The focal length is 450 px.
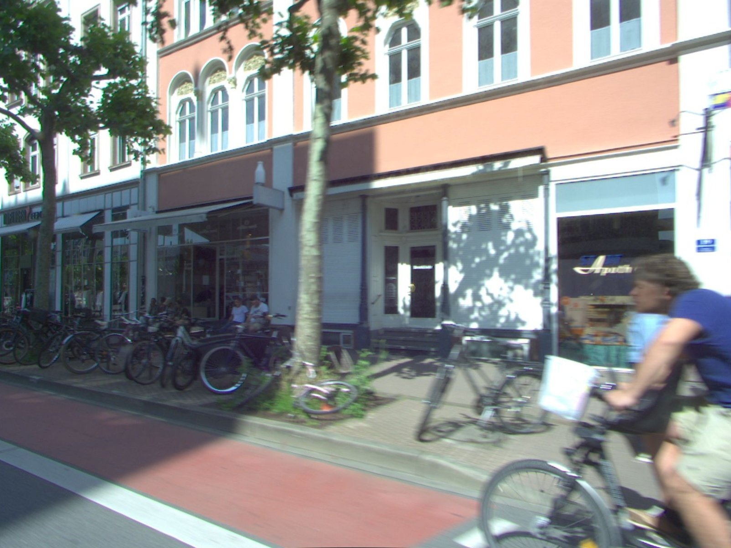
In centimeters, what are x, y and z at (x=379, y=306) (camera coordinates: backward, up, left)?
(-1185, -84, -38)

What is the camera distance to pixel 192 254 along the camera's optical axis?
14.4 metres

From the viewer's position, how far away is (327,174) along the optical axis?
6.05 m

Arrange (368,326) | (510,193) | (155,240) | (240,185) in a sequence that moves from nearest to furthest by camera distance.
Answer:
1. (510,193)
2. (368,326)
3. (240,185)
4. (155,240)

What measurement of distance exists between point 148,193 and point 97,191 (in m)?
3.00

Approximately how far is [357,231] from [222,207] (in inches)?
156

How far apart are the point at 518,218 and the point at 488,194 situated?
0.84 meters

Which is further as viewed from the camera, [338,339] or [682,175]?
[338,339]

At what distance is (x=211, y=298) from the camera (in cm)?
1512

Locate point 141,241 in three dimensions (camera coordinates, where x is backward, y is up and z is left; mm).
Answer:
(-15730, 1101, 7961)

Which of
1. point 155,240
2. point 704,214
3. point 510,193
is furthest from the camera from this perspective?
point 155,240

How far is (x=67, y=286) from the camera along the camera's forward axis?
18509 mm

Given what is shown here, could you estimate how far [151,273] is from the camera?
15.5 metres

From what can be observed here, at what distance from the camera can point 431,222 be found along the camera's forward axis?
53.4ft

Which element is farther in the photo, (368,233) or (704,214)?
(368,233)

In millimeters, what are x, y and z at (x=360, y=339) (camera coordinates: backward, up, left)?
(-11232, -1576, 131)

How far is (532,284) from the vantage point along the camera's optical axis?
9.55 metres

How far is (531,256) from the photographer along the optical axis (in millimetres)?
9582

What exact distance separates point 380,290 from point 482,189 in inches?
142

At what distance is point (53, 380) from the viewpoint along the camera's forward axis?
23.9 feet

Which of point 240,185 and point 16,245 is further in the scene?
point 16,245

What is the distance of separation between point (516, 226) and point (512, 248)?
447mm

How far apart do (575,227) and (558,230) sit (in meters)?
0.51
